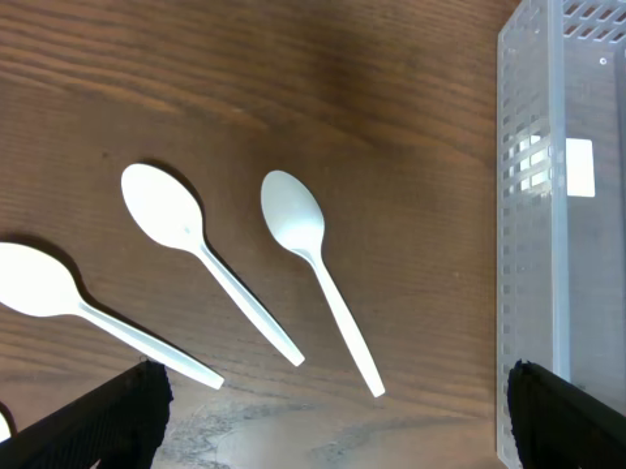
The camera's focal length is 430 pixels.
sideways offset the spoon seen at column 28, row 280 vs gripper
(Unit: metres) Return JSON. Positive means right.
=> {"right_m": -0.191}
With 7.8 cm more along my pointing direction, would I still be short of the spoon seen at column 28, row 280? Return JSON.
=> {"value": true}
